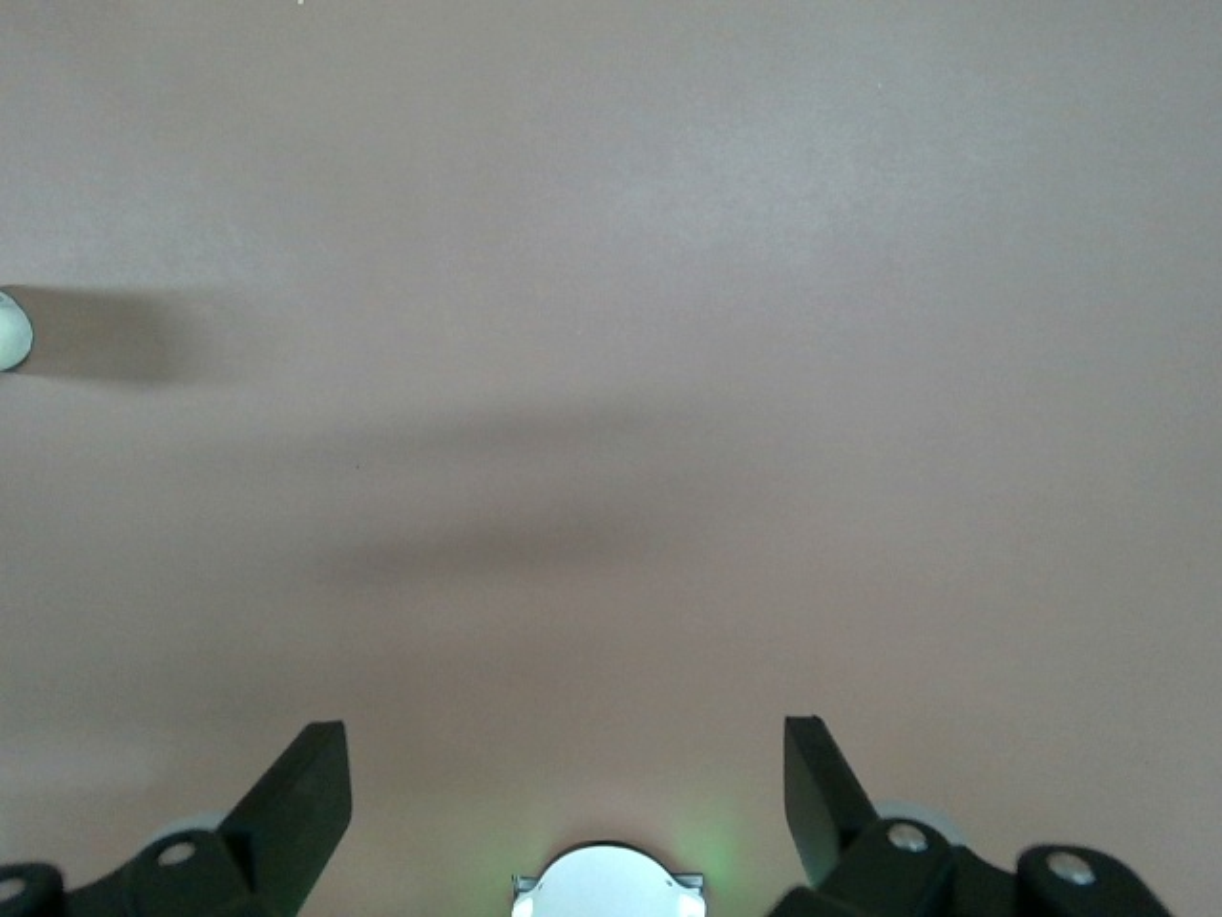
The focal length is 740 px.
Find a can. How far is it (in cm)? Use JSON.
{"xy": [10, 327], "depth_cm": 59.6}
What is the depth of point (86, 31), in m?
0.567
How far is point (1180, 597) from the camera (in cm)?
62.1
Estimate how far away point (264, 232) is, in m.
0.595
